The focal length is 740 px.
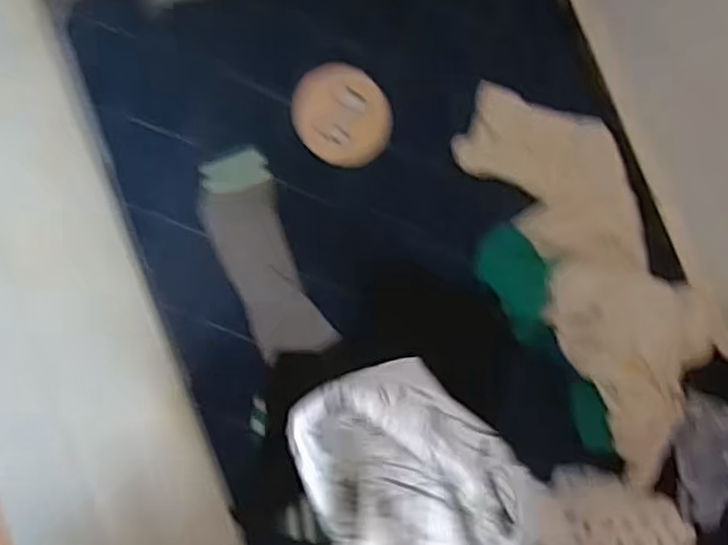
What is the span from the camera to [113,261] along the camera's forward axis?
93.8 cm

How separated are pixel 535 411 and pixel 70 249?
59.6 centimetres

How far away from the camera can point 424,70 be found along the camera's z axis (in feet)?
2.92

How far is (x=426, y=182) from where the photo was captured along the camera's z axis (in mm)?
887

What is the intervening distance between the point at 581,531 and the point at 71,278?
673 mm

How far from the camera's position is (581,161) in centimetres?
87.3

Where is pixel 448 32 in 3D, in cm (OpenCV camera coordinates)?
(10.2, -29.1, 89.0)

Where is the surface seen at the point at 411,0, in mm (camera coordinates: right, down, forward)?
(57, -328, 885)

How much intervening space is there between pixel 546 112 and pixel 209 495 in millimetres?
638

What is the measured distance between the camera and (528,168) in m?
0.89

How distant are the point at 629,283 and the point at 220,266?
46.7cm

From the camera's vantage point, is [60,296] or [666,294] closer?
[666,294]

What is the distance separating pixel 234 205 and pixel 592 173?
1.383 ft

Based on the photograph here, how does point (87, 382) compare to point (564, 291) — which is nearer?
point (564, 291)

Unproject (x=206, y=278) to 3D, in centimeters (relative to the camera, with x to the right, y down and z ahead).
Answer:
(-18.0, 0.7, 84.0)

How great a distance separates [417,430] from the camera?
0.51m

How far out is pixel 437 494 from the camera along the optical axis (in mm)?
501

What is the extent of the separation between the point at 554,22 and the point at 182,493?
2.447ft

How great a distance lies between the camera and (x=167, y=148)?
84.9 cm

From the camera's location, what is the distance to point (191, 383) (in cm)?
84.7
